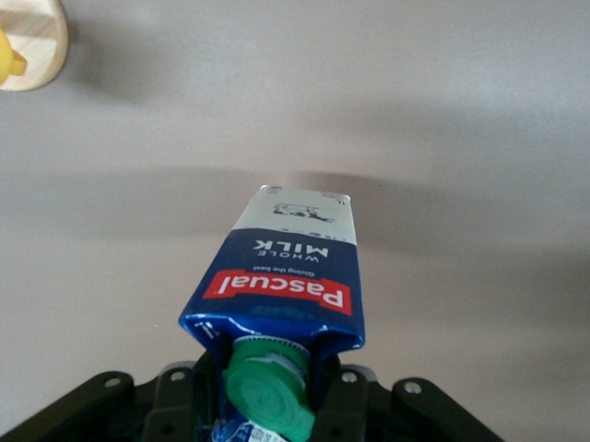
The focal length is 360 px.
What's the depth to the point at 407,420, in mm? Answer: 103 millimetres
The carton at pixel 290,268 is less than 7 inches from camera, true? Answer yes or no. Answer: yes
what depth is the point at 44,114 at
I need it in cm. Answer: 39.6 centimetres
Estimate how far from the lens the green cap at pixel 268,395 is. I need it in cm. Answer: 11.3 centimetres
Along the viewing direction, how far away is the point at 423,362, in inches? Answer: 19.8 inches
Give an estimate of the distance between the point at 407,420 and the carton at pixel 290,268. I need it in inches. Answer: 2.6 inches
